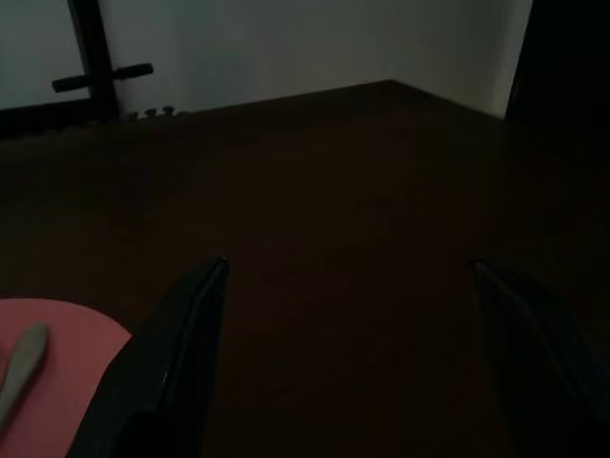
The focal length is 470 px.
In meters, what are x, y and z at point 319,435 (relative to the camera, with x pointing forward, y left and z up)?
(0.218, -0.007, -0.095)

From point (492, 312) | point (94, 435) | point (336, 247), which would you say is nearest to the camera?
point (94, 435)

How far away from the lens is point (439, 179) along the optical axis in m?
0.462

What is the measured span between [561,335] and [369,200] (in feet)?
1.143

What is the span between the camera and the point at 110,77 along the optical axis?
1.099 meters

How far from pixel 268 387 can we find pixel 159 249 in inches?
6.20

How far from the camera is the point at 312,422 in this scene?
0.224 meters

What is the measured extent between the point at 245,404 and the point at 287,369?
0.029m

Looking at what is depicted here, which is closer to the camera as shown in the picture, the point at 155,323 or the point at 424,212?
the point at 155,323

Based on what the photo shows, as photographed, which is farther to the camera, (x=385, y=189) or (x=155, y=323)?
(x=385, y=189)

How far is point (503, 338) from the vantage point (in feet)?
0.298

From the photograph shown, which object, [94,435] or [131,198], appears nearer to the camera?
[94,435]

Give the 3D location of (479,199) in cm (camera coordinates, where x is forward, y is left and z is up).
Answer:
(42.7, -16.0, 2.8)

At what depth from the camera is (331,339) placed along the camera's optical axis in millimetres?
270

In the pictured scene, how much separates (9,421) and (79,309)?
0.070m

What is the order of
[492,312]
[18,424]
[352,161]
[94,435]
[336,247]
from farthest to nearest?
1. [352,161]
2. [336,247]
3. [18,424]
4. [492,312]
5. [94,435]

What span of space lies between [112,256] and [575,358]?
1.072 feet

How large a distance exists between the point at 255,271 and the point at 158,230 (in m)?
0.100

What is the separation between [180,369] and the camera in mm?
72

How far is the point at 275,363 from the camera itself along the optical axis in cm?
25.5

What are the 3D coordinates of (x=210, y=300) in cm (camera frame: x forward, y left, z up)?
(9.0, 1.8, -1.4)

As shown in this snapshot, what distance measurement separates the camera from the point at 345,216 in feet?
1.302

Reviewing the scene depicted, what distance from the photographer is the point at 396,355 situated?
0.258 m
